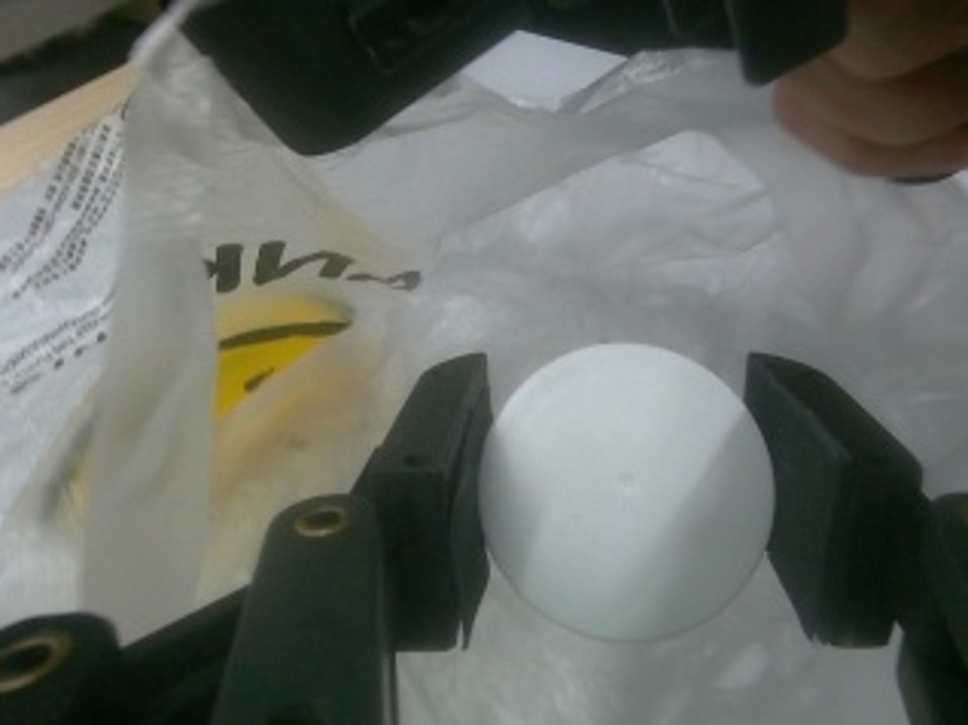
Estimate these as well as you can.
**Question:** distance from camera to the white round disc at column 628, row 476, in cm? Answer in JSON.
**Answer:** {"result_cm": 7.9}

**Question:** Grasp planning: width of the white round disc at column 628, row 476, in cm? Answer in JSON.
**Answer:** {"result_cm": 3.5}

